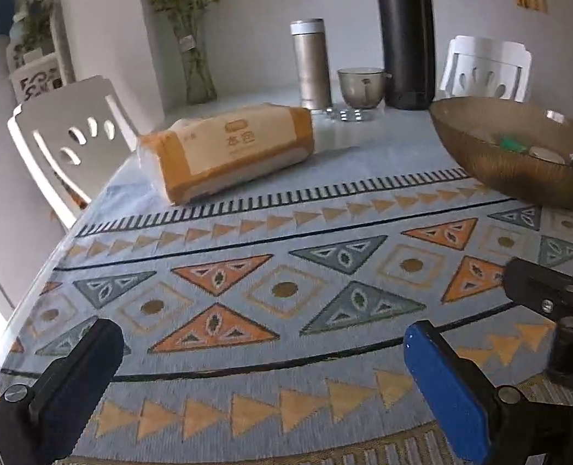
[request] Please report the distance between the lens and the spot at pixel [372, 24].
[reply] 893 mm.
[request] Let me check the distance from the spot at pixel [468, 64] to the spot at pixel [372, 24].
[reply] 326 mm.
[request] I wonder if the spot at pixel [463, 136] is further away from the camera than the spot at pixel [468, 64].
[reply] No.
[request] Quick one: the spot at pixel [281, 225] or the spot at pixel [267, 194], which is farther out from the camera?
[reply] The spot at pixel [267, 194].
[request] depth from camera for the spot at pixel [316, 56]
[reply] 584 mm.
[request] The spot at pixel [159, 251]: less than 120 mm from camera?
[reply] No.
